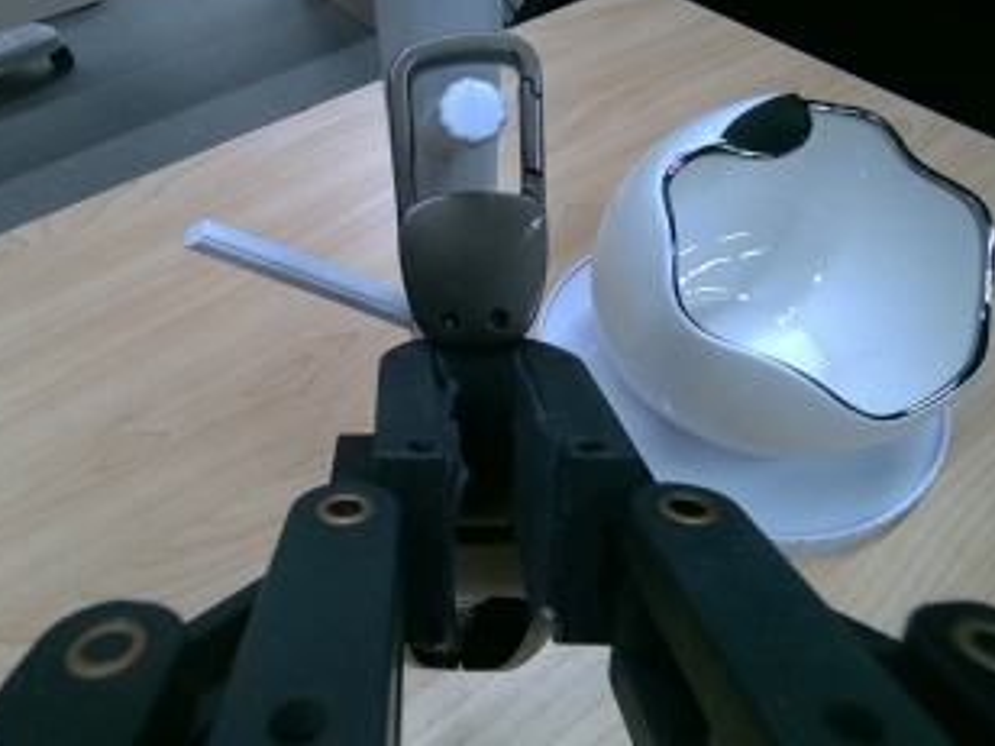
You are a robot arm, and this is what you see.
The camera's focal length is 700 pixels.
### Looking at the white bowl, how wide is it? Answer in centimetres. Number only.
12.2

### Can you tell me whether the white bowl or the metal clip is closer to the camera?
metal clip

